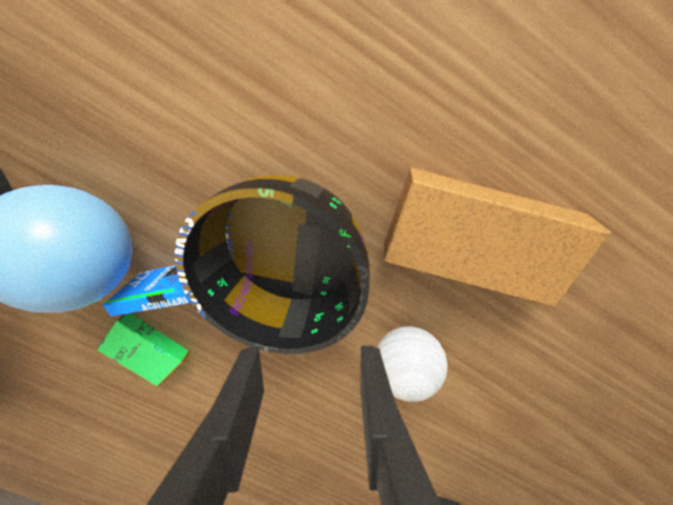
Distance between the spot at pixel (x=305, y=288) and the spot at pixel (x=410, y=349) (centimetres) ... 7.2
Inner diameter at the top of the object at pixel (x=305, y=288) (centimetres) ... 8.8
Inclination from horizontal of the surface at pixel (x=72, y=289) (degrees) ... 50
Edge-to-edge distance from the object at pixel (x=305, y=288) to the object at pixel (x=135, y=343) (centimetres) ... 8.7
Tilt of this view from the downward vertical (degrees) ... 31
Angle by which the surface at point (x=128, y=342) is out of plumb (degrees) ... 90
